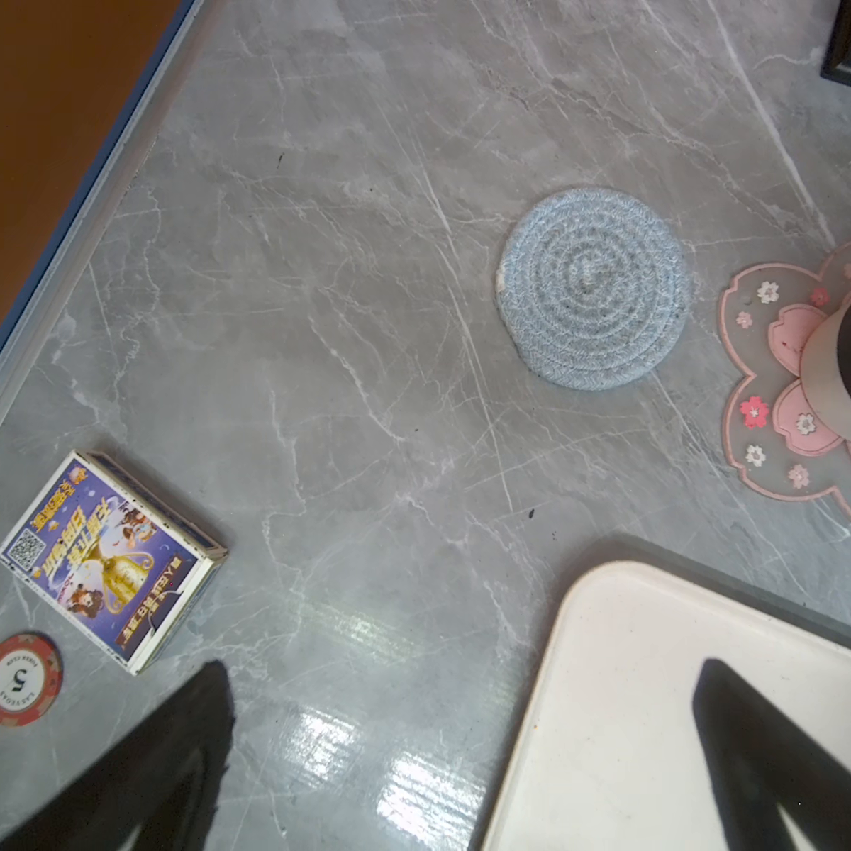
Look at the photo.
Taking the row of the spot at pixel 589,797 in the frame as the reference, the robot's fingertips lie above it.
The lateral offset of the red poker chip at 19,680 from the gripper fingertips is 21.7 cm left.
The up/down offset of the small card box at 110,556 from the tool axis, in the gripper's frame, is 7.0 cm down.
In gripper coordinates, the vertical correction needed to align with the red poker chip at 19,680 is 12.6 cm down.
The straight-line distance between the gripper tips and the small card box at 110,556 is 21.5 cm.
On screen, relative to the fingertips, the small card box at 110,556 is higher.
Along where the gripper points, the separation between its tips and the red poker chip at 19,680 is 9.7 cm.
